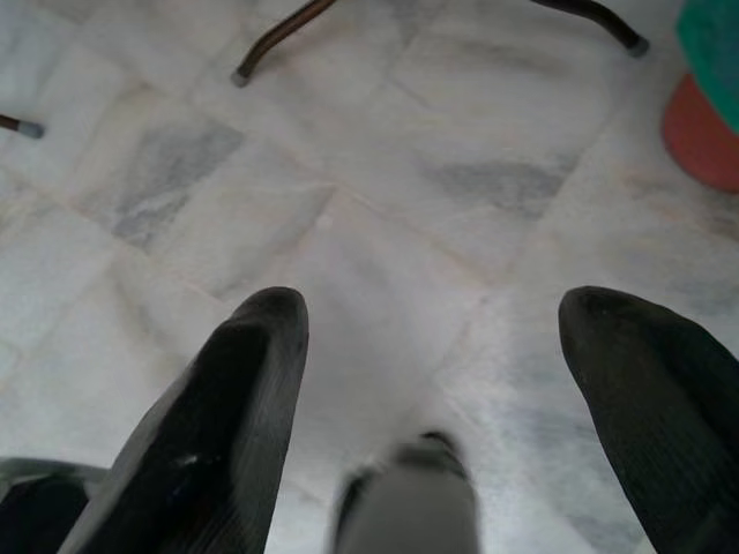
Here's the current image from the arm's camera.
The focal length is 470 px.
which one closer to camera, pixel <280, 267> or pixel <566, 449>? pixel <566, 449>
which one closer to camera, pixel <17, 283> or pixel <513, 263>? pixel <513, 263>
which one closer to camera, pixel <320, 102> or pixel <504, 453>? pixel <504, 453>
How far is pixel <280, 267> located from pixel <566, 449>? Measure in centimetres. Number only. 46.4
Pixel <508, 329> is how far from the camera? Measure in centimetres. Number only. 63.7
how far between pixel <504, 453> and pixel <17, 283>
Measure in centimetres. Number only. 80.4
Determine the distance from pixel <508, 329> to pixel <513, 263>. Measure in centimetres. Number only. 9.4
